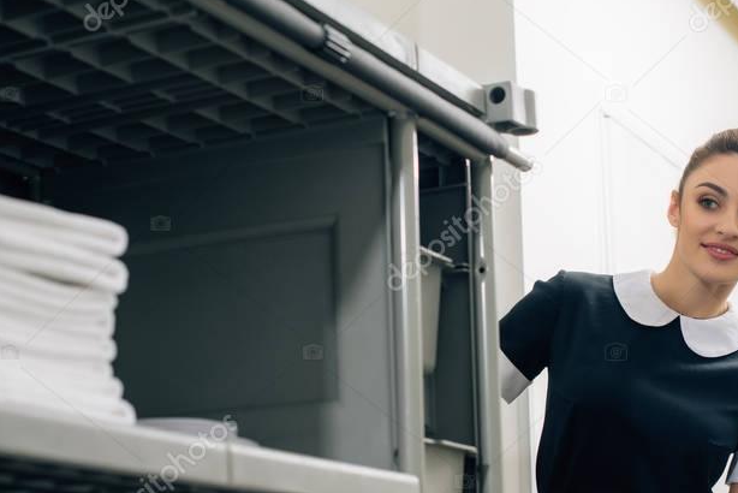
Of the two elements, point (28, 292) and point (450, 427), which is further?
point (450, 427)

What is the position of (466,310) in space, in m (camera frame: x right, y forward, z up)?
(0.11, 1.58, -0.07)

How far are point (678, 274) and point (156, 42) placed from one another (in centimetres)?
114

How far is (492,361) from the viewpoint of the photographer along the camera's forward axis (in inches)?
61.7

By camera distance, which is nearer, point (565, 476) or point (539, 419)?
point (565, 476)

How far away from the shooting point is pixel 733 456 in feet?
6.89

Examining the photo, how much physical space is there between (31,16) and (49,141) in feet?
1.13

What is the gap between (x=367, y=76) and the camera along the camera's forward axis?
1334 millimetres

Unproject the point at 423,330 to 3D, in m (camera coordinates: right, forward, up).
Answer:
(0.06, 1.54, -0.09)

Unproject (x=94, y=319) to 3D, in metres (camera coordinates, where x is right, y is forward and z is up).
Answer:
(-0.22, 1.14, -0.06)

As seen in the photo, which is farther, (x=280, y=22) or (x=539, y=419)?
(x=539, y=419)

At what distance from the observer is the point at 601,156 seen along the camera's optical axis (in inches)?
120

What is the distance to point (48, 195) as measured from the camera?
1.60 metres

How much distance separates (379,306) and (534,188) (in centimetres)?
131

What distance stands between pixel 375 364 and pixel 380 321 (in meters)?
0.04

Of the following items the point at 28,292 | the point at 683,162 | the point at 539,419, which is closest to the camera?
the point at 28,292

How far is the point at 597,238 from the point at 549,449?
1.01m

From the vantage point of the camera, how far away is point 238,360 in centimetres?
151

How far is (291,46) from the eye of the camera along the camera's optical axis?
4.13 feet

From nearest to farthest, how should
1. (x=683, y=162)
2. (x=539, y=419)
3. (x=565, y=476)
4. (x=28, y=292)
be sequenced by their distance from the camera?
1. (x=28, y=292)
2. (x=565, y=476)
3. (x=539, y=419)
4. (x=683, y=162)

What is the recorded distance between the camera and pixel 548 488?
2.07 m

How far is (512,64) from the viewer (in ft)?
8.74

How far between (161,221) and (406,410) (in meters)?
0.36
